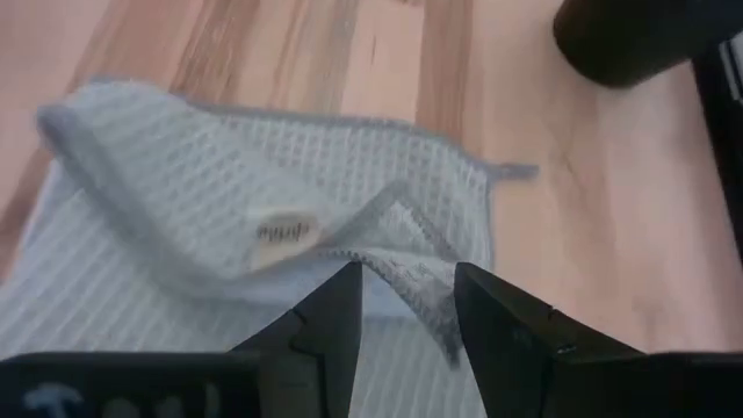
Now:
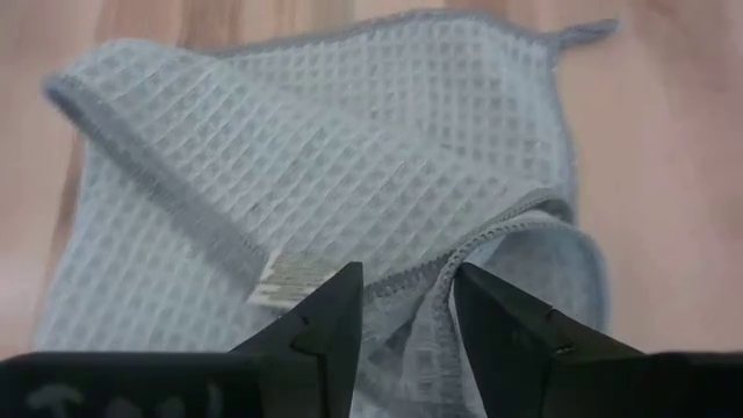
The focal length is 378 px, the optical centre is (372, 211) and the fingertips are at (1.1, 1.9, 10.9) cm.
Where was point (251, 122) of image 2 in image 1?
[237, 185]
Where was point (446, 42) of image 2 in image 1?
[415, 154]
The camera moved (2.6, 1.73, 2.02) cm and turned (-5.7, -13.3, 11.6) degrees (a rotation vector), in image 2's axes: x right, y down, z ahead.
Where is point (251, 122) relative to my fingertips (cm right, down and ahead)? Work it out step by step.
Match in image 1: (237, 185)
Lens distortion: small
Corrected for the turn = (237, 185) rotated by (5.7, 13.3, -11.6) degrees = (323, 167)
Disparity in x = 323 - 251 = 72 px
Pixels from centre = 323 - 372 = -49 px
Depth = (focal length × move right - pixels from centre × move ahead) / disparity = (378 × 2.6 - (-49) × 2.02) / 72 = (982.8 - (-98.98)) / 72 = 1081.78 / 72 = 15.0 cm
Right of the camera = (x - centre x) × depth / focal length = (251 - 372) × 15.0 / 378 = -4.8 cm
Down from the camera = (y - centre y) × depth / focal length = (122 - 211) × 15.0 / 378 = -3.5 cm
From the fingertips = (right, down, depth) - fingertips = (-4.8, -3.5, 15.0) - (1.1, 1.9, 10.9) = (-5.9, -5.4, 4.1) cm
Between the fingers? no
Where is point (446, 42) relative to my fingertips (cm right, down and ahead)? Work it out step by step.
Match in image 1: (415, 154)
Lens distortion: small
Corrected for the turn = (415, 154) rotated by (5.7, 13.3, -11.6) degrees = (492, 93)
Disparity in y = 93 - 42 = 51 px
Pixels from centre = 93 - 211 = -118 px
Depth = (focal length × move down - pixels from centre × move ahead) / disparity = (378 × 1.73 - (-118) × 2.02) / 51 = (653.94 - (-238.36)) / 51 = 892.3 / 51 = 17.5 cm
Right of the camera = (x - centre x) × depth / focal length = (446 - 372) × 17.5 / 378 = 3.4 cm
Down from the camera = (y - centre y) × depth / focal length = (42 - 211) × 17.5 / 378 = -7.8 cm
From the fingertips = (right, down, depth) - fingertips = (3.4, -7.8, 17.5) - (1.1, 1.9, 10.9) = (2.3, -9.7, 6.6) cm
Between the fingers? no
